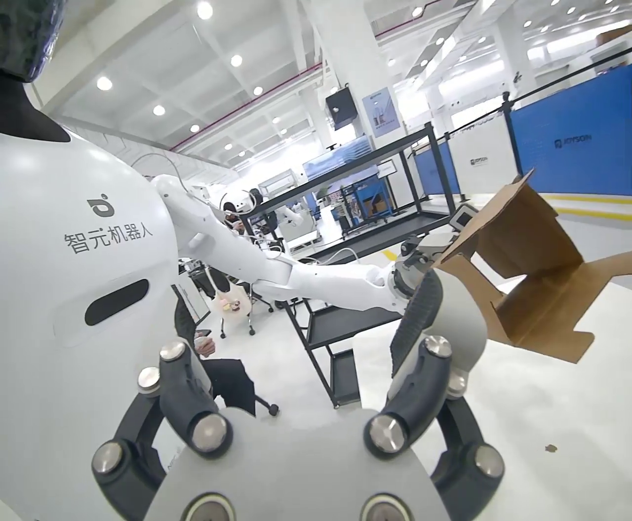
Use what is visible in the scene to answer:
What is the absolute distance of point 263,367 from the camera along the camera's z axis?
157.8 cm

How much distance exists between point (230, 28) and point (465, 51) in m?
4.423

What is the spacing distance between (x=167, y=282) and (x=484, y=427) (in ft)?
1.604

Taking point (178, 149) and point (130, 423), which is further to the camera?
point (178, 149)

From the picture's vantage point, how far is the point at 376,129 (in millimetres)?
3299

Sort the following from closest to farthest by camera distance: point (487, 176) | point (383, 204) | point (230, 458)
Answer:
1. point (230, 458)
2. point (487, 176)
3. point (383, 204)

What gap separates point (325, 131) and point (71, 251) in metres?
6.009

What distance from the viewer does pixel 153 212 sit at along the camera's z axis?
26.0 cm

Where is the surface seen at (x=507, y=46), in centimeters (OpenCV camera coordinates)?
(355.0, -367.4, 374.0)

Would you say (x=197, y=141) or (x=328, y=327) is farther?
(x=197, y=141)

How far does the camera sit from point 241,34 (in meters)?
3.998

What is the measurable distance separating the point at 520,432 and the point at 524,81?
5.931 meters

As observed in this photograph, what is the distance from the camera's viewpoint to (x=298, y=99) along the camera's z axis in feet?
18.407

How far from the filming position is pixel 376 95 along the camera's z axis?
318.9 centimetres

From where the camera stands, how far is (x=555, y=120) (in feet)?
5.227

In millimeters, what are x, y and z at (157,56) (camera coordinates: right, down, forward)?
(-2570, -3392, 3847)

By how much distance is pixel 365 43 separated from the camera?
304.5 centimetres
